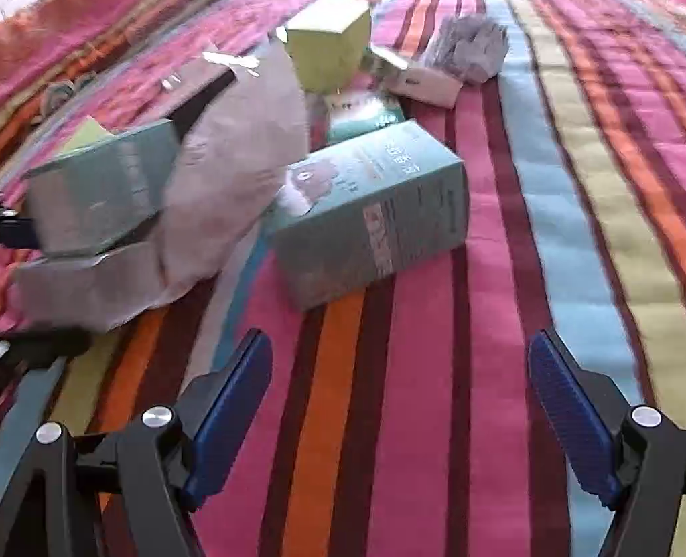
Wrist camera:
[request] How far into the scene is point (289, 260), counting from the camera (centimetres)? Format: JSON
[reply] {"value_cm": 15.8}
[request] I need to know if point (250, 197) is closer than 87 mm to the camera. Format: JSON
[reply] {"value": false}
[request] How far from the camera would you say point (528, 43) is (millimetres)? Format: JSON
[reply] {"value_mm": 334}
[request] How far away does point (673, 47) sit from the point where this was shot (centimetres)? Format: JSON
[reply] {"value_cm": 32.7}
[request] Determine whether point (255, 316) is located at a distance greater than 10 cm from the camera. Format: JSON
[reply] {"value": true}
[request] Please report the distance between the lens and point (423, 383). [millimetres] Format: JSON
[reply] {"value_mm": 153}
